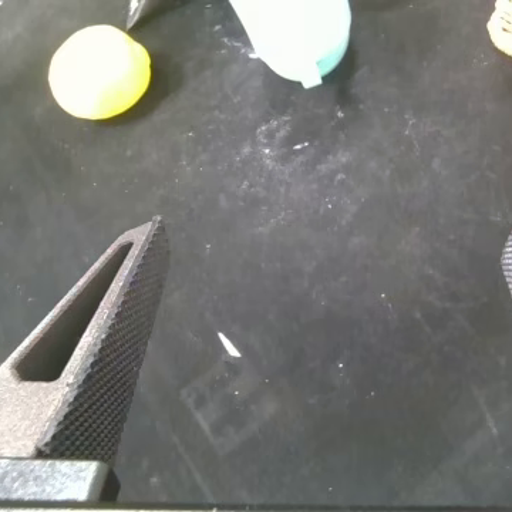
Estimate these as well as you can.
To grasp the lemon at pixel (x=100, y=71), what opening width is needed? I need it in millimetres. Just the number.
78
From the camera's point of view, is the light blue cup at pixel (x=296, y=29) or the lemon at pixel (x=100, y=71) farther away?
lemon
